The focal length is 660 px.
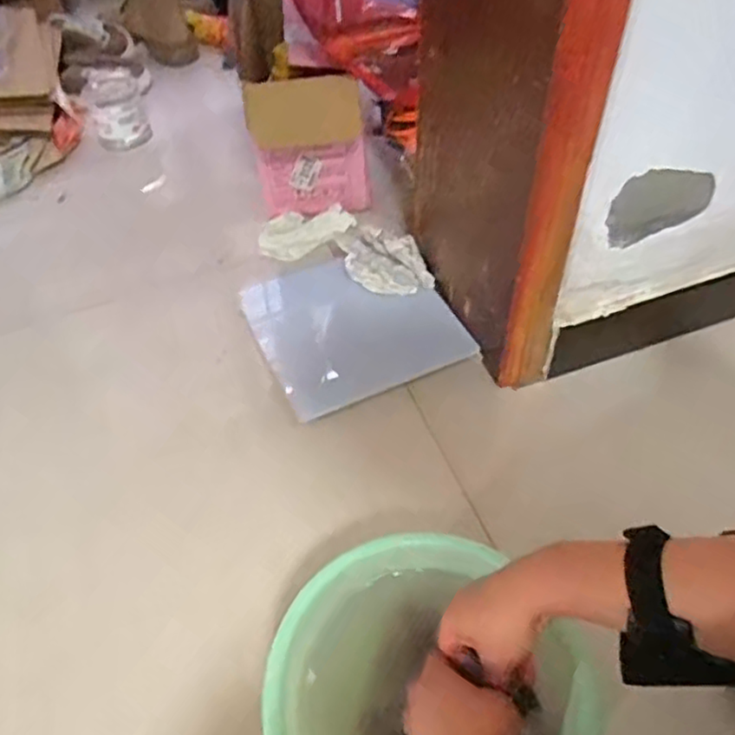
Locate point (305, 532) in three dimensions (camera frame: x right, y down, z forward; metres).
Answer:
(-0.070, 0.186, 0.741)

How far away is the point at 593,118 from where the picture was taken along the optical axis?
22.73 inches

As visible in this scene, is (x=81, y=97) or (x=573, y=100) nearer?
(x=573, y=100)

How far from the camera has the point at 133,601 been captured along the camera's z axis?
0.697 metres

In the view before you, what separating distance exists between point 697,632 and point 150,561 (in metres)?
0.551

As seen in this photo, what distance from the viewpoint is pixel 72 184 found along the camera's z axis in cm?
117.6

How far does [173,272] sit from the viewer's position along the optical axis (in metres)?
1.291

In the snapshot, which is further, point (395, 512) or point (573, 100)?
point (395, 512)

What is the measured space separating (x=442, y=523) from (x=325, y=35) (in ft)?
2.024

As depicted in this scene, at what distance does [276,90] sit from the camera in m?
0.890

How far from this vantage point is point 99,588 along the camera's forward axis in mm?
708

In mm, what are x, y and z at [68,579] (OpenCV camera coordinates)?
(-326, 231, 718)

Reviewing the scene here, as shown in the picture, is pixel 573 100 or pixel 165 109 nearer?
pixel 573 100

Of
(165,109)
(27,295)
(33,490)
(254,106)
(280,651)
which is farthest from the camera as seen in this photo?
(165,109)

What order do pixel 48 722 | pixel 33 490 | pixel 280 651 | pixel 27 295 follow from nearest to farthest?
pixel 280 651, pixel 48 722, pixel 33 490, pixel 27 295

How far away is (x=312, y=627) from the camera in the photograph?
1.811 feet

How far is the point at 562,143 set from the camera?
1.936 ft

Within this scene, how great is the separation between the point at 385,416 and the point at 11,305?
76.4cm

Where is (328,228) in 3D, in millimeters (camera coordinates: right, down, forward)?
(-61, -219, 1036)

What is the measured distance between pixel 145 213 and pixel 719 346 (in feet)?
3.291

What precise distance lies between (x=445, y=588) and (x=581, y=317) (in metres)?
0.354

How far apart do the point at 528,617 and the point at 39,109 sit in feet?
3.838

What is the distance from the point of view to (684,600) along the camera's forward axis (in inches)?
15.20
